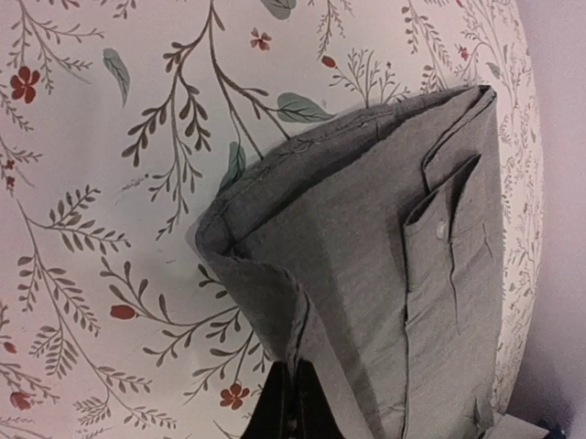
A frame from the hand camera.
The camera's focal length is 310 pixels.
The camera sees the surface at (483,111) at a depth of 197 mm.
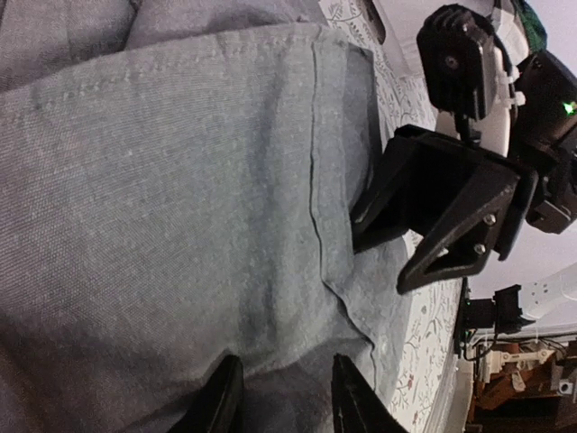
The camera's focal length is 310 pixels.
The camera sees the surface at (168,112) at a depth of 85 mm.
